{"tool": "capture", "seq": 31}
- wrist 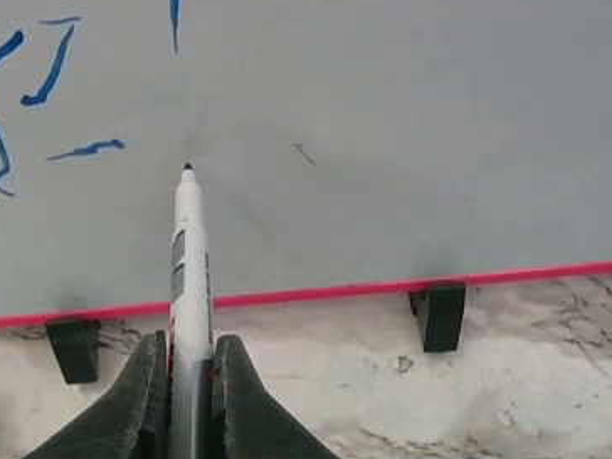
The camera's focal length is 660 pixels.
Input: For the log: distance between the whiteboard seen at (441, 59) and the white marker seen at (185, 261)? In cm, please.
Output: 9.8 cm
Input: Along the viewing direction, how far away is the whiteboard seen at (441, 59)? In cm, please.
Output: 20.2 cm
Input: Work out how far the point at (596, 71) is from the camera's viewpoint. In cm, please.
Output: 21.2 cm
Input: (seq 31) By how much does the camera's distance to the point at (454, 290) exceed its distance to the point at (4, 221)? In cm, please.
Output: 3.6 cm
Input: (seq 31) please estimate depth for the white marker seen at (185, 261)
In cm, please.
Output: 16.2 cm
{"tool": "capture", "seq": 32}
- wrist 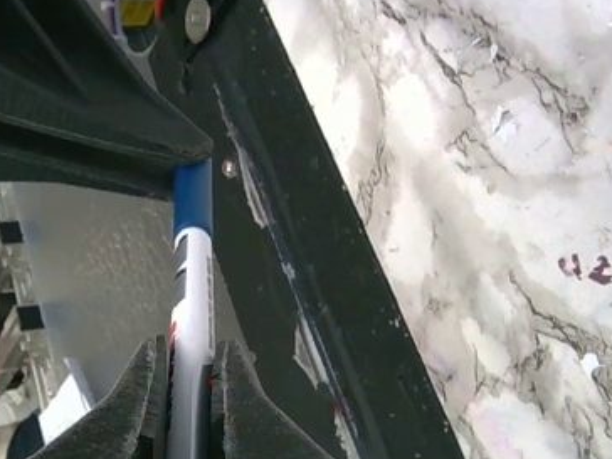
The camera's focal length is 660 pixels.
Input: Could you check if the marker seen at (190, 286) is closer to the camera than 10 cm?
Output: no
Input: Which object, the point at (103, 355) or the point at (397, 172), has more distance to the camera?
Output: the point at (103, 355)
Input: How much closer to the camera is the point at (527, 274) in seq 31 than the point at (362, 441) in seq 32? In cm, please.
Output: 7.0 cm
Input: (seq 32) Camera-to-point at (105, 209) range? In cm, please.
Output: 57.6 cm
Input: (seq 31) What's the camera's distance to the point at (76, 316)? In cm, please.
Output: 25.2 cm
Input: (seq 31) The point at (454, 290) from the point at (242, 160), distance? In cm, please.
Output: 9.6 cm
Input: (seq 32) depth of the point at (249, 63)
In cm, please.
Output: 40.0 cm
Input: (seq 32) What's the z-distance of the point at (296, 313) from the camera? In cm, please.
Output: 37.0 cm
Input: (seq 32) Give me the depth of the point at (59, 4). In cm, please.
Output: 19.8 cm
